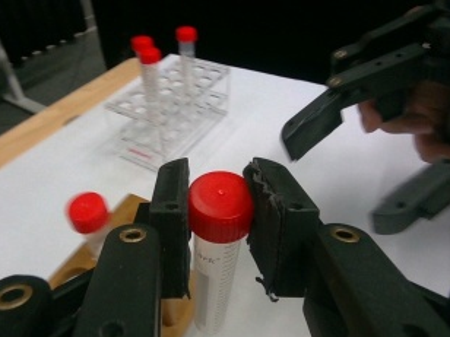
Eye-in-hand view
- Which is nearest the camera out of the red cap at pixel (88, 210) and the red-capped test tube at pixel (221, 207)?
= red-capped test tube
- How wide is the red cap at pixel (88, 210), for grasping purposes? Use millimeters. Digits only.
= 19
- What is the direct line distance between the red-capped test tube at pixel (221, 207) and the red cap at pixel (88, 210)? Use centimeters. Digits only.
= 10.0
